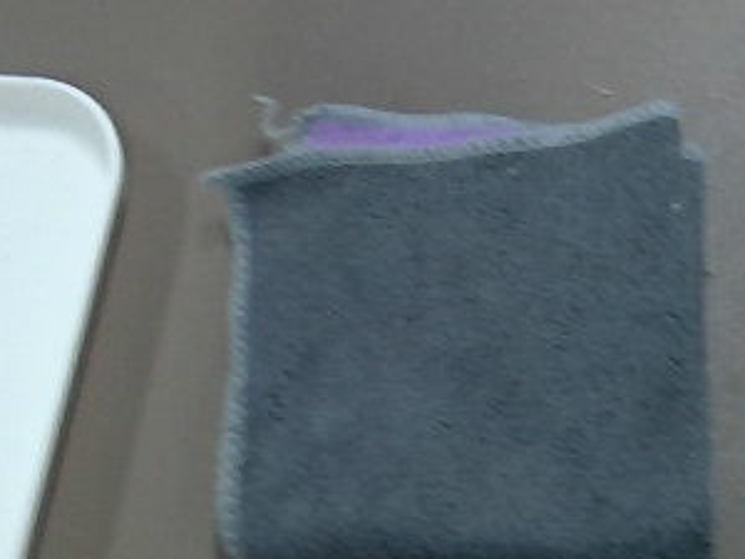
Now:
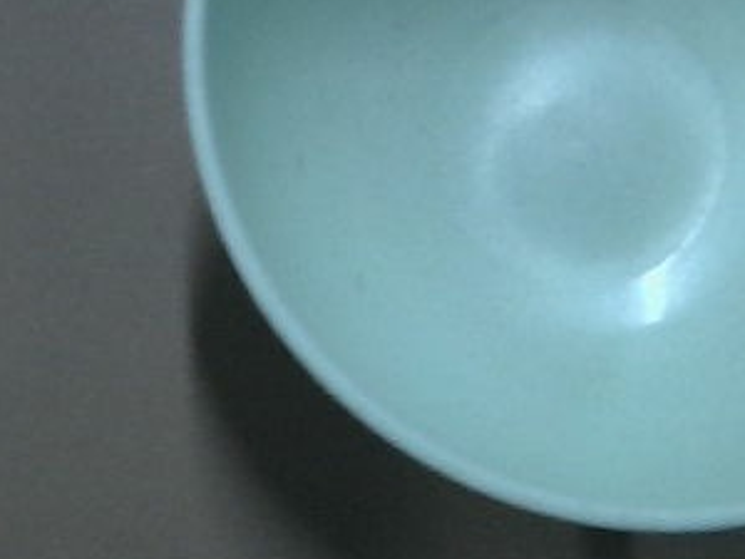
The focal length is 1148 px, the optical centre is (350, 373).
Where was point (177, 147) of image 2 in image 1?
out of view
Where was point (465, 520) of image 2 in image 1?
out of view
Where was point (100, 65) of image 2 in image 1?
out of view
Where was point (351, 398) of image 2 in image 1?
out of view
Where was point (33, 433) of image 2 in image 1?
out of view
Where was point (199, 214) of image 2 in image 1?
out of view
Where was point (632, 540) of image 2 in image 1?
out of view
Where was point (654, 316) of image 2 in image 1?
out of view
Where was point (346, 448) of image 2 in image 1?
out of view
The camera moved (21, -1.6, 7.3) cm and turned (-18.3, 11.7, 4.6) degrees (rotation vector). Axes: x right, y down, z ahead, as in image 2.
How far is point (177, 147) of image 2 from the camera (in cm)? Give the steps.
Match in image 1: out of view, so can't triangulate
Estimated depth ~ 21.6 cm
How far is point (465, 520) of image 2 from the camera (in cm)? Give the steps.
Match in image 1: out of view, so can't triangulate
Estimated depth ~ 21.3 cm
